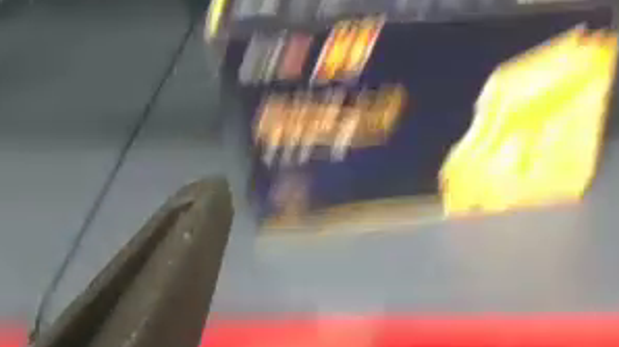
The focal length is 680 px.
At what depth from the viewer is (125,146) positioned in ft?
1.295

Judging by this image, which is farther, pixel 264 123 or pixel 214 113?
pixel 214 113

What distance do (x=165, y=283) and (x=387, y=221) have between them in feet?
0.754

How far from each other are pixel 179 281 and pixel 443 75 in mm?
195

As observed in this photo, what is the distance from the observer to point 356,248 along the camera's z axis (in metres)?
0.310

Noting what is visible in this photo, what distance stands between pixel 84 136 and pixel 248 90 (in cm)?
16.2

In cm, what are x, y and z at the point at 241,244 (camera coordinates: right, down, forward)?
(-2.9, 3.2, 32.1)

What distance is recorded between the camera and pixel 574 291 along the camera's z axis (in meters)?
0.275

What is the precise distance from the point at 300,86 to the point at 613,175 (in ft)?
0.563

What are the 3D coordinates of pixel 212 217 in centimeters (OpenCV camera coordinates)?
(-1.5, 0.7, 11.8)

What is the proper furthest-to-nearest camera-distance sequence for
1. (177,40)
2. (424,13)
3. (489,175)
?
1. (177,40)
2. (489,175)
3. (424,13)

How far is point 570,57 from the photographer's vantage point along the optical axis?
10.78 inches

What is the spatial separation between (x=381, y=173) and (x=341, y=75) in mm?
53

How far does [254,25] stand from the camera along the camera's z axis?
26.1 centimetres

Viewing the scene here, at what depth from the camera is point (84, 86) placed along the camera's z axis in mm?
449

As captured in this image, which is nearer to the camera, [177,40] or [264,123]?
[264,123]

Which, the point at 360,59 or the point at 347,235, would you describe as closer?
the point at 360,59

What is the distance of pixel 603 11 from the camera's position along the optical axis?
0.857 ft

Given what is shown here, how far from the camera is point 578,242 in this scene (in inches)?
11.71

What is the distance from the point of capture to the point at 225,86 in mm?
275

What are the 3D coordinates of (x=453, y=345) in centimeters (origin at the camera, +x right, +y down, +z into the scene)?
(5.8, 7.0, 27.0)

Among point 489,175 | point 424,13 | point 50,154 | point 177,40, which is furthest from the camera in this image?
point 177,40

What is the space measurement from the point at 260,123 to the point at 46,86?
217 millimetres
